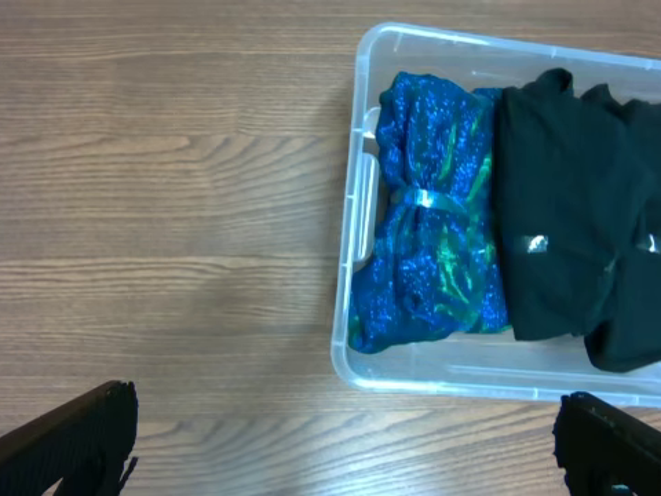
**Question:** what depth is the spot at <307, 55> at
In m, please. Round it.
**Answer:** About 0.48 m from the camera.

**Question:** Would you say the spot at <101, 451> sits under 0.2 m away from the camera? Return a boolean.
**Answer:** true

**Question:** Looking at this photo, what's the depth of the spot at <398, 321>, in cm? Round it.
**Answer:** Depth: 36 cm.

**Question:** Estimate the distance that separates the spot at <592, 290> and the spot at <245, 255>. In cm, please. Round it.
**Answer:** ~32 cm

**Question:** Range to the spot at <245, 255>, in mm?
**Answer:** Maybe 461 mm.

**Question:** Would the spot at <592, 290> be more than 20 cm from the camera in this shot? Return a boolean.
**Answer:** true

